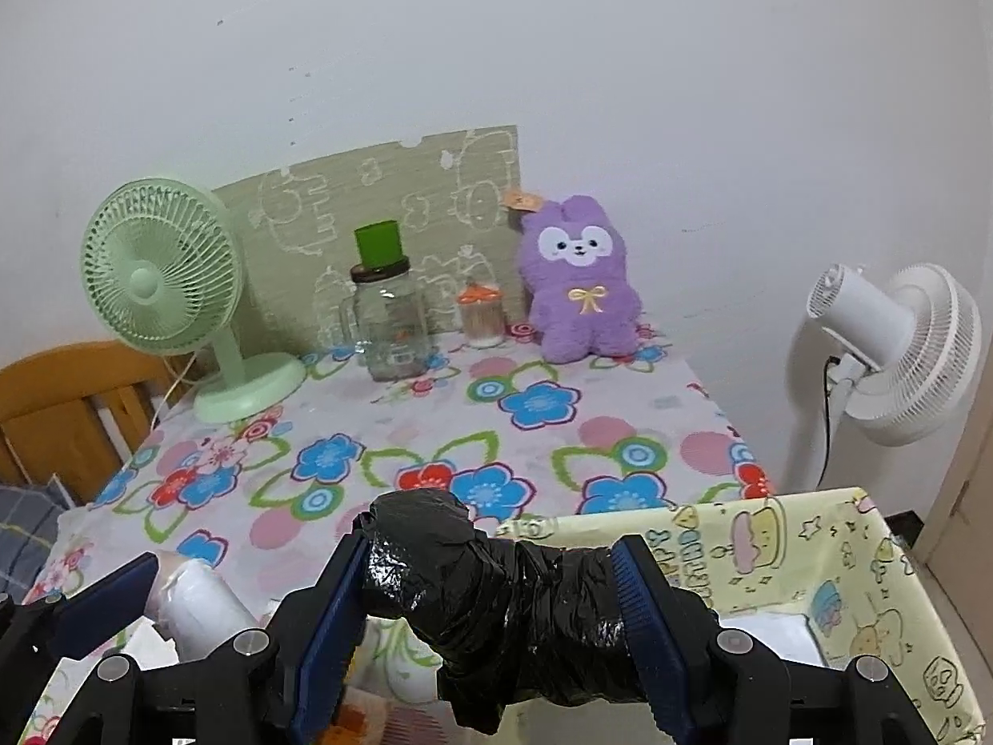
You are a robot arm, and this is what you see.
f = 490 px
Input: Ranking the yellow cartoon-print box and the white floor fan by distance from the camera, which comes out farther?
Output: The white floor fan is the more distant one.
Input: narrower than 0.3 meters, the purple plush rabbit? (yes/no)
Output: yes
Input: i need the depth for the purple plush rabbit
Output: It's 0.551 meters away.
